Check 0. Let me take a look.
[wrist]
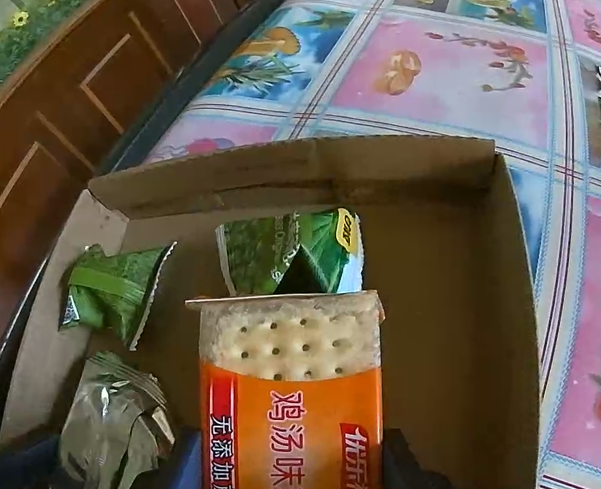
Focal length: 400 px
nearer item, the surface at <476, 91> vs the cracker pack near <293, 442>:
the cracker pack near <293, 442>
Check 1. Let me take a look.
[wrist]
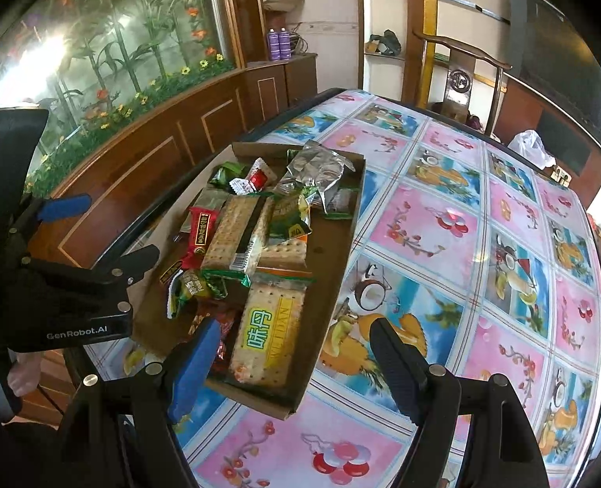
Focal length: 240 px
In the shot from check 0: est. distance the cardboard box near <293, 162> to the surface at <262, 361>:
0.09 meters
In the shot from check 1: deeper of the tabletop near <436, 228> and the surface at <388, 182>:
the surface at <388, 182>
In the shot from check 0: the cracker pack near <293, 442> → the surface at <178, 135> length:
0.22 meters
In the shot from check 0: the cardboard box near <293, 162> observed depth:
0.17 meters
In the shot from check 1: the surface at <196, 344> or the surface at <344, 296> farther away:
the surface at <344, 296>
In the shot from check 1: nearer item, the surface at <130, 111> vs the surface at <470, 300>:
the surface at <470, 300>
